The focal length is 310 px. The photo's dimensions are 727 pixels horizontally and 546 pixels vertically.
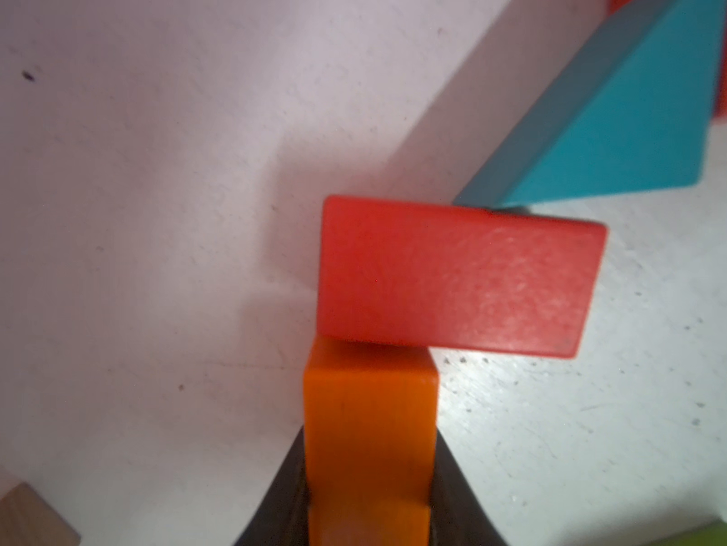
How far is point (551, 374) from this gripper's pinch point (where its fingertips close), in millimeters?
62

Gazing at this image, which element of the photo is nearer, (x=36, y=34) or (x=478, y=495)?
(x=36, y=34)

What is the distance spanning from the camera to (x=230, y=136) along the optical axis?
0.264 ft

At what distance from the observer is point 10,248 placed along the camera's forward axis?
88 mm

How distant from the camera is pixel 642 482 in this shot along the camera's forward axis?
0.106 m

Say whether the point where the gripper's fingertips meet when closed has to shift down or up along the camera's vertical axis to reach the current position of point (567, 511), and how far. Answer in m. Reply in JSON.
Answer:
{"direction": "down", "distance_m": 0.030}

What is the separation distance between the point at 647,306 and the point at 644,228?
0.022m

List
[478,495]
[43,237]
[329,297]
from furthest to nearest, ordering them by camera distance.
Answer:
[478,495] → [43,237] → [329,297]

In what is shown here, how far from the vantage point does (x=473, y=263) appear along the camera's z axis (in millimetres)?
62

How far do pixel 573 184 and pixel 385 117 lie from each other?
45 mm

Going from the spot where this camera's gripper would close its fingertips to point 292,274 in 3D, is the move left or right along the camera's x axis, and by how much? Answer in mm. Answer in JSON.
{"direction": "left", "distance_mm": 21}

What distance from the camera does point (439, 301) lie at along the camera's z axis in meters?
0.064

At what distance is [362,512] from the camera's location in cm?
7.4

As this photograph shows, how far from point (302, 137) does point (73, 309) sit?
0.085 m

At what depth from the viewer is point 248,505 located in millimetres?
110

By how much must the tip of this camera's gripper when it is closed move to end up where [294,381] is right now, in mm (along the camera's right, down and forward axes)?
(-23, -16, 3)

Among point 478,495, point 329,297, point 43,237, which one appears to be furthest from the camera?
point 478,495

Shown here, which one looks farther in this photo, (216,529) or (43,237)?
(216,529)

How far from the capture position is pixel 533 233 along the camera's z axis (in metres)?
0.060

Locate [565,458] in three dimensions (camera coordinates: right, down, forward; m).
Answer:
(0.069, 0.059, 0.104)

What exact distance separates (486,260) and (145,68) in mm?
95

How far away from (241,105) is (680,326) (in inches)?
5.50

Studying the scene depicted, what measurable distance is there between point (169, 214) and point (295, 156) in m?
0.039

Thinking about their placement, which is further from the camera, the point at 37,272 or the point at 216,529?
the point at 216,529

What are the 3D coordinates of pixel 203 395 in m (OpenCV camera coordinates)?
(-0.052, 0.037, 0.099)

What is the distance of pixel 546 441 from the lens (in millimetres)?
102

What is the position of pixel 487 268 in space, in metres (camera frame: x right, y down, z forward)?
(0.025, -0.001, 0.062)
